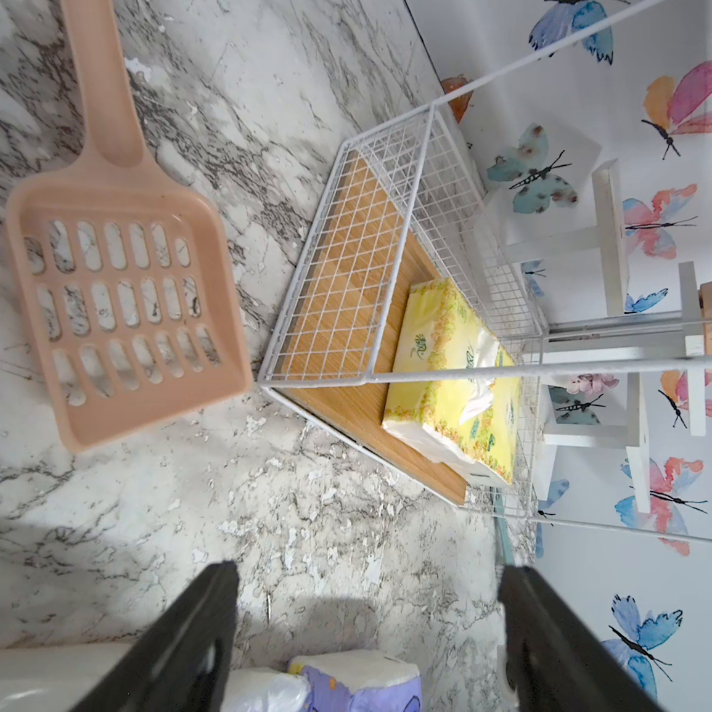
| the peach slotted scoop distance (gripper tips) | 17 cm |
